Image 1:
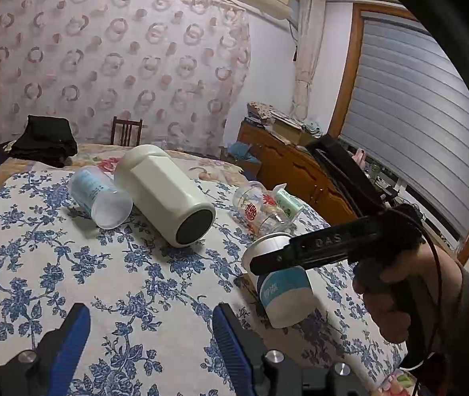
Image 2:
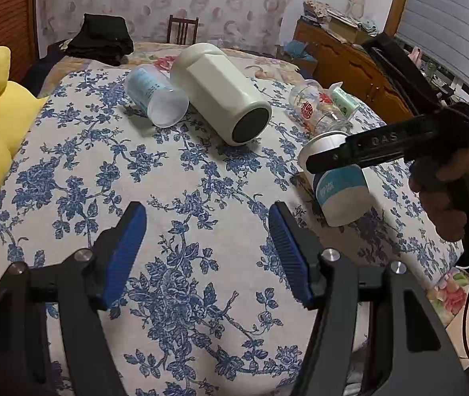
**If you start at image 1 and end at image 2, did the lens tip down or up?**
down

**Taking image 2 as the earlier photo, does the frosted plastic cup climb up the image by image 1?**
no

